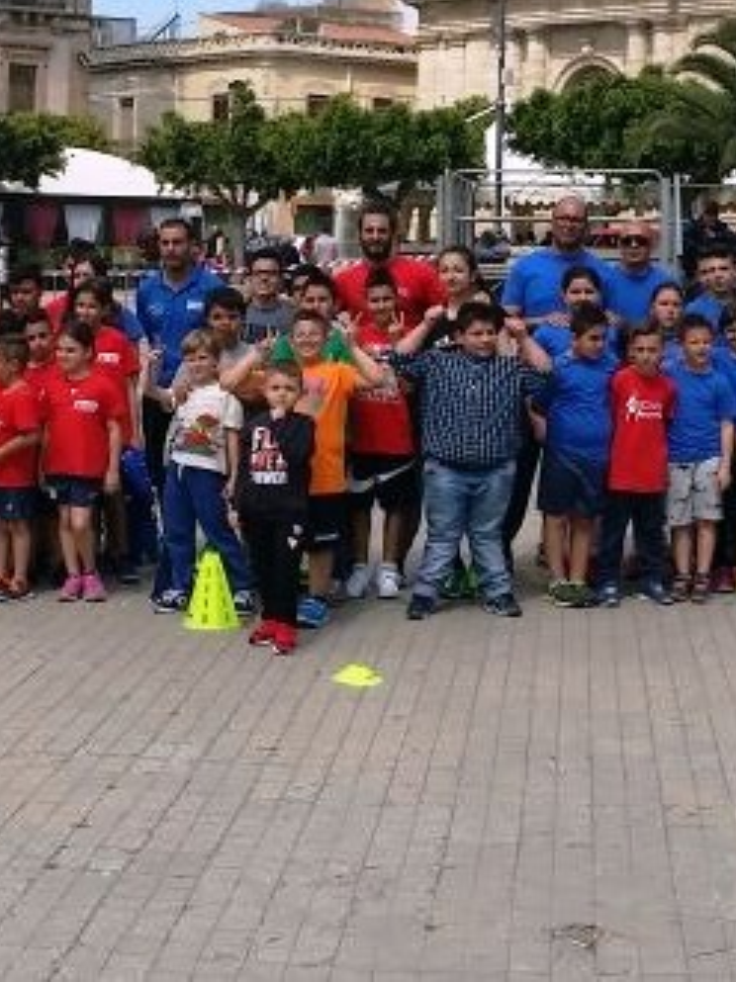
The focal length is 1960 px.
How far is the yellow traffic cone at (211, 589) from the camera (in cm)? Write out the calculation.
Edge pixels: (211, 548), (211, 631)
Actual size ≈ 39.7 cm
Apparent size = 631 − 548 = 83 px
Distance from the camera = focal length × actual size ÷ apparent size = 1960 × 39.7 ÷ 83 = 937.5 cm
